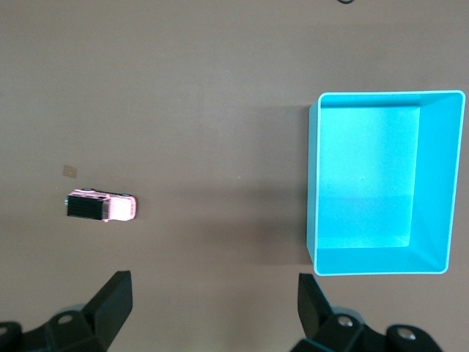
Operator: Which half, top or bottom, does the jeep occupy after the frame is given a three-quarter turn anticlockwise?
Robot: top
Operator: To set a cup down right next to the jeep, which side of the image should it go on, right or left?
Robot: left
